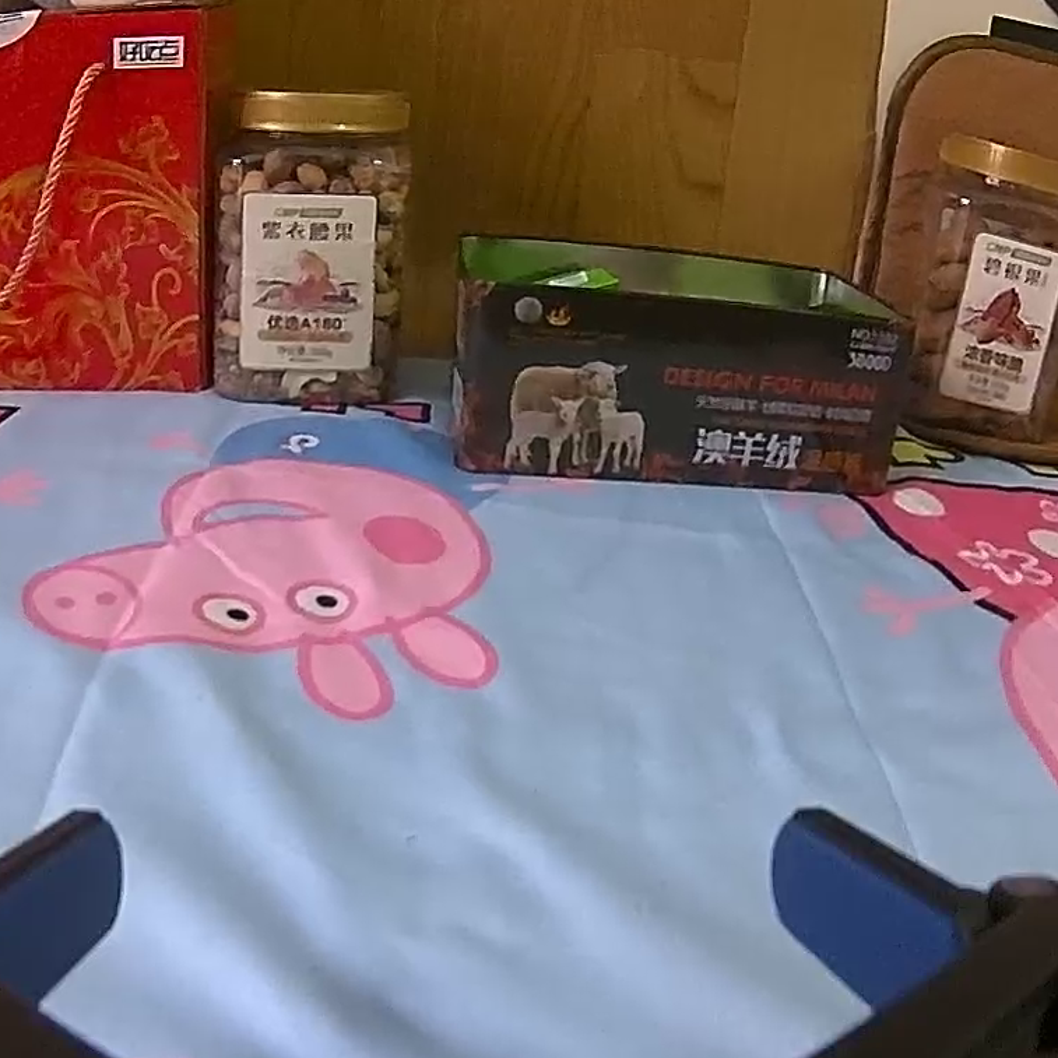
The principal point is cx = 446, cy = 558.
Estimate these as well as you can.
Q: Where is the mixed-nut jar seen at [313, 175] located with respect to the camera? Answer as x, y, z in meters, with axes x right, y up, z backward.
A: -0.068, 0.188, -0.459
